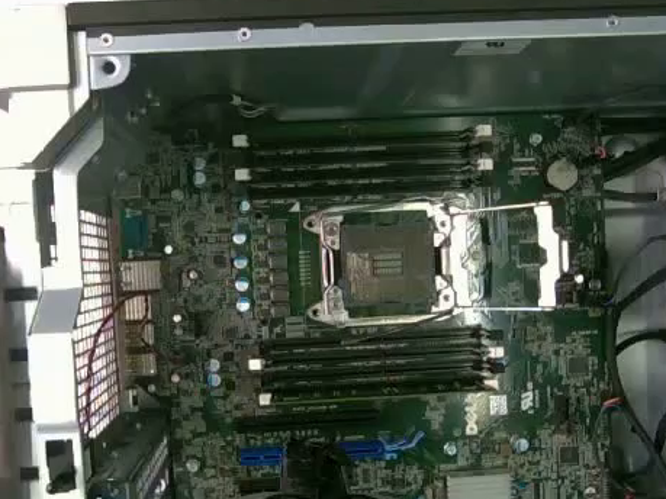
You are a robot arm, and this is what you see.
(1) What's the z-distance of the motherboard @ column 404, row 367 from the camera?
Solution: approx. 0.362 meters
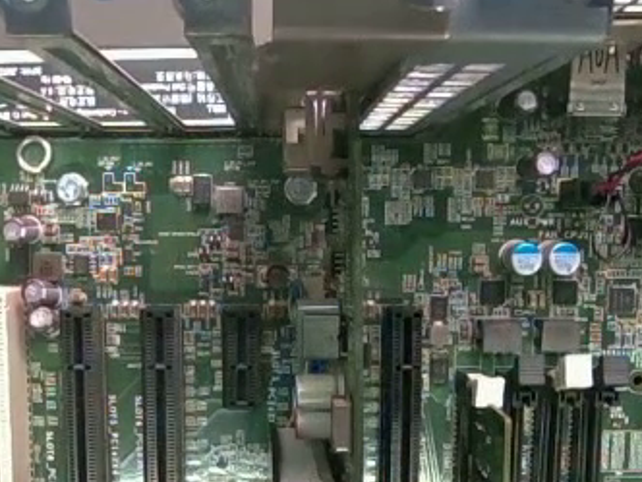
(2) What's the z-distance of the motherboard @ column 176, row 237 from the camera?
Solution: approx. 0.194 meters
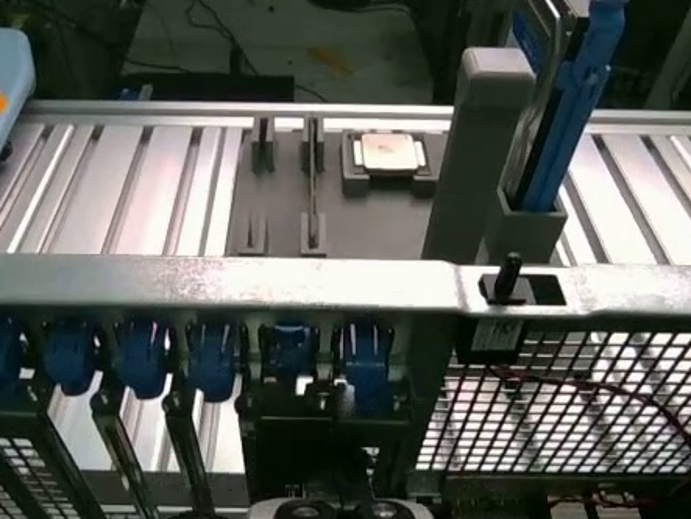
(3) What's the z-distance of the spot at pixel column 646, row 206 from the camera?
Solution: approx. 0.452 meters
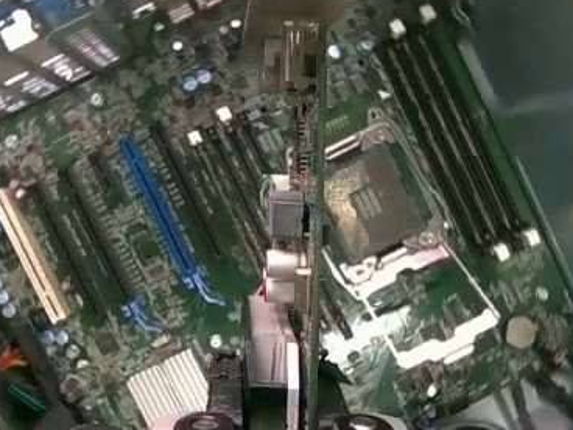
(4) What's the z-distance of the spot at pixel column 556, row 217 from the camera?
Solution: approx. 0.369 meters
